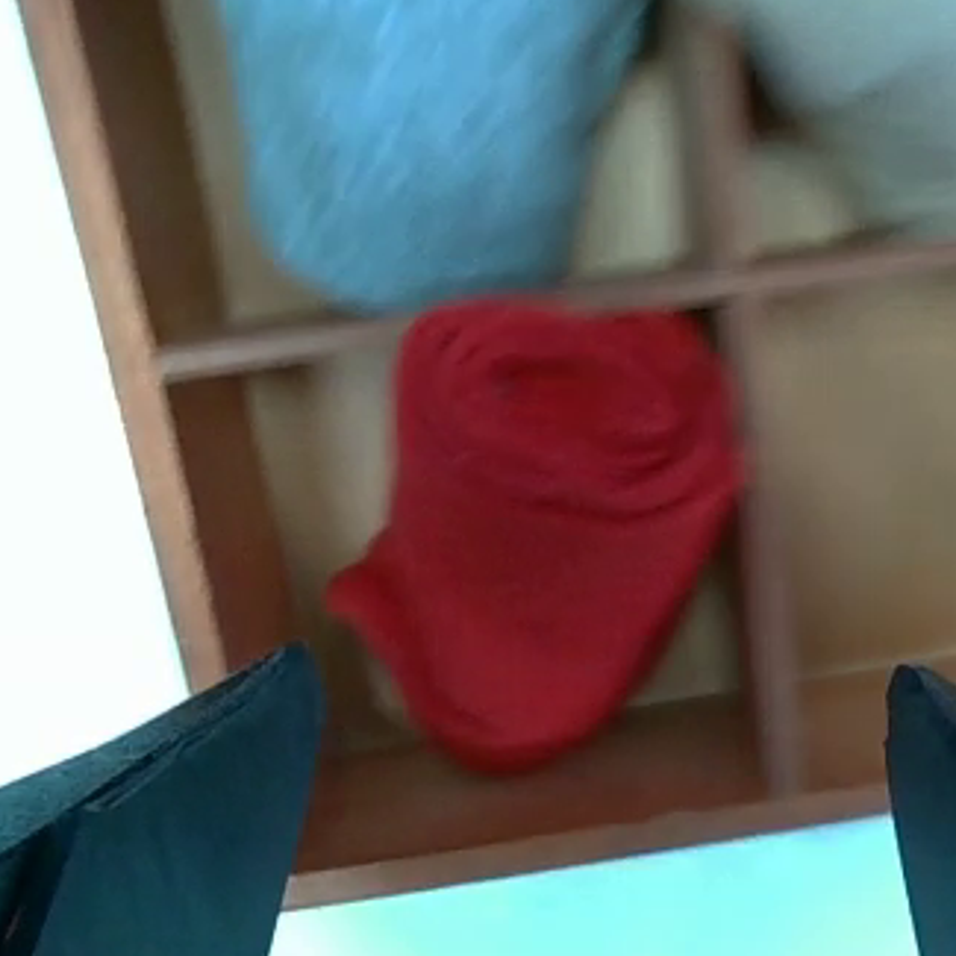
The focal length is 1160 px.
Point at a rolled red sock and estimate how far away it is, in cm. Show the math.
Pixel: (548, 519)
Edges: (391, 486), (696, 576)
Size in the image = sqrt((696 - 391)**2 + (576 - 486)**2) = 318 px
True size ~ 5.1 cm
Depth = focal length * true size / size in the image = 1160 * 5.1 / 318 = 18.6 cm
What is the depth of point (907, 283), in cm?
21.1
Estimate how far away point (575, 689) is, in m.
0.196
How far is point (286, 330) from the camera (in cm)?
16.3
